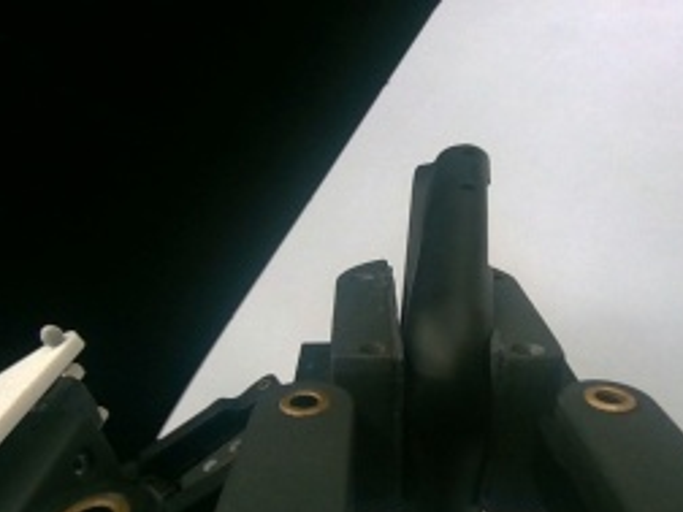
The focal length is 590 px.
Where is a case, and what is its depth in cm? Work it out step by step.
Position in the image: (445, 353)
Endpoints: (404, 396), (488, 397)
Apparent size = sqrt((488 - 404)**2 + (397 - 396)**2) = 84 px
Physical size ~ 1.2 cm
Distance = focal length * physical size / apparent size = 590 * 1.2 / 84 = 8.4 cm
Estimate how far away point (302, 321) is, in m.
0.44
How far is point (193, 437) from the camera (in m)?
0.19
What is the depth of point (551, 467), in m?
0.08
